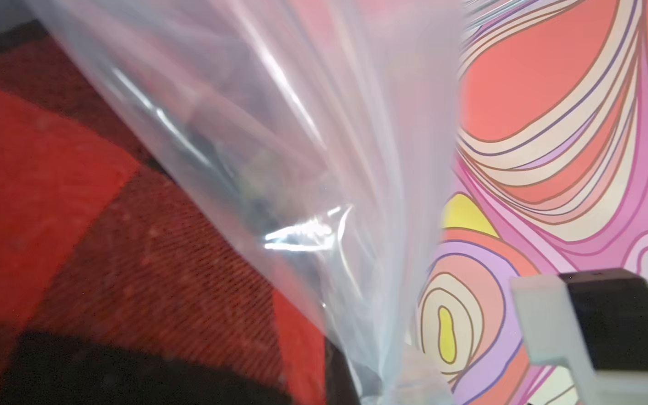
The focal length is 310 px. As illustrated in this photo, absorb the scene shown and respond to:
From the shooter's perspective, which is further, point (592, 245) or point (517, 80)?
point (517, 80)

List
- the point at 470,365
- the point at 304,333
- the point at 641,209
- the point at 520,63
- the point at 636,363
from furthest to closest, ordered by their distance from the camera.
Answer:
the point at 470,365, the point at 520,63, the point at 641,209, the point at 636,363, the point at 304,333

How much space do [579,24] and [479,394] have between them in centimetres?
60.8

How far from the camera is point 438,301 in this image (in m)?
0.60

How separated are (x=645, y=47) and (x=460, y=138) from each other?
276mm

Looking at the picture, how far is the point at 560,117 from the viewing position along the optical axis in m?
0.51

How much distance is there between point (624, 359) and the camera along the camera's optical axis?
13.1 centimetres

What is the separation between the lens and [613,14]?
475 millimetres

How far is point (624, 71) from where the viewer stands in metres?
0.47

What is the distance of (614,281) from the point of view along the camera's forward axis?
0.436 ft

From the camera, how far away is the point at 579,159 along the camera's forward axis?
496 millimetres

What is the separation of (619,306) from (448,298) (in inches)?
19.43

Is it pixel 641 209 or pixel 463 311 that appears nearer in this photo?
pixel 641 209

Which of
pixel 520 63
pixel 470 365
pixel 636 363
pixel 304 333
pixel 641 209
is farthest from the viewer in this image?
pixel 470 365

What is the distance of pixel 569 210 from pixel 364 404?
53.0 centimetres

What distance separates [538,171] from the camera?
0.52 meters

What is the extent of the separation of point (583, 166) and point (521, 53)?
0.673ft

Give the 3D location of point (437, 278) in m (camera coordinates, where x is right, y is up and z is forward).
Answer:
(0.216, -0.133, 0.606)

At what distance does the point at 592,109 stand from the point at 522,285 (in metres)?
0.51

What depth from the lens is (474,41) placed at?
22.42 inches

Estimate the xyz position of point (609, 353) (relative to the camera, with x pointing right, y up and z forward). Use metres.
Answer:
(0.115, -0.057, 0.133)

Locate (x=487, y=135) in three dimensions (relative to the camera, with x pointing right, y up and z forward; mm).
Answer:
(297, 116, 560)

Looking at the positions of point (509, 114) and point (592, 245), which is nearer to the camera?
point (592, 245)
